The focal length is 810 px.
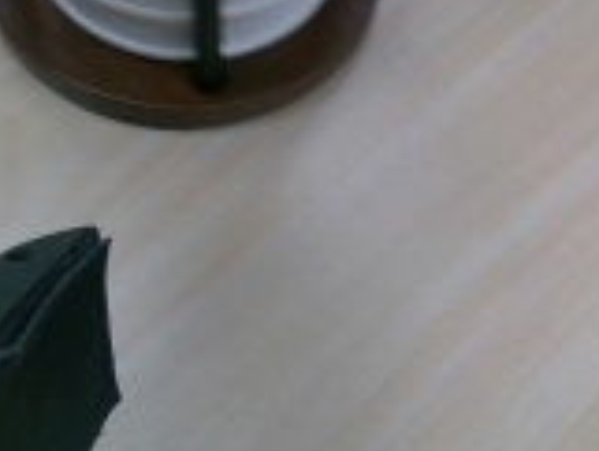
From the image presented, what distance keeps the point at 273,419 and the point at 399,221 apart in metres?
0.06

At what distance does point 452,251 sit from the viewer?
0.20m

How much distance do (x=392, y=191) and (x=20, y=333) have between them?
0.14 metres

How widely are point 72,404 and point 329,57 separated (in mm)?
138

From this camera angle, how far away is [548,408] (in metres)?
0.19

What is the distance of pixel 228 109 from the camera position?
20.0 cm

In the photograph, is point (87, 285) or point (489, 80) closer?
point (87, 285)

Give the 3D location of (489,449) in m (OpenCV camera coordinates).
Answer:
(0.044, 0.051, 0.184)

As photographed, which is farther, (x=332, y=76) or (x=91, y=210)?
(x=332, y=76)

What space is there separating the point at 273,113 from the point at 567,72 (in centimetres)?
8.6

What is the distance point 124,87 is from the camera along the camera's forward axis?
7.78 inches

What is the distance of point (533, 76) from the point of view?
8.85 inches

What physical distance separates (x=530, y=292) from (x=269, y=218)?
0.07m

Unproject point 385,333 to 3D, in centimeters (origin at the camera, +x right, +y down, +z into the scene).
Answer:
(2.1, 2.6, 19.2)

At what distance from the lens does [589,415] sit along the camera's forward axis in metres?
0.19

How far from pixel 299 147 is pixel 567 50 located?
8.6cm

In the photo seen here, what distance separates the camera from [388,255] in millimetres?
200

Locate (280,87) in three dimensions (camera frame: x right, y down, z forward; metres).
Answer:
(-0.004, -0.035, 0.203)

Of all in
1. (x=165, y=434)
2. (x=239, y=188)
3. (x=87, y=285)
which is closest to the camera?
(x=87, y=285)

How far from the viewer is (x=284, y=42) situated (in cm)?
20.5

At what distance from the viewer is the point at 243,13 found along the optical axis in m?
0.19

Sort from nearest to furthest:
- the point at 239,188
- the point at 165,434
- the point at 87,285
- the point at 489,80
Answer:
the point at 87,285 < the point at 165,434 < the point at 239,188 < the point at 489,80
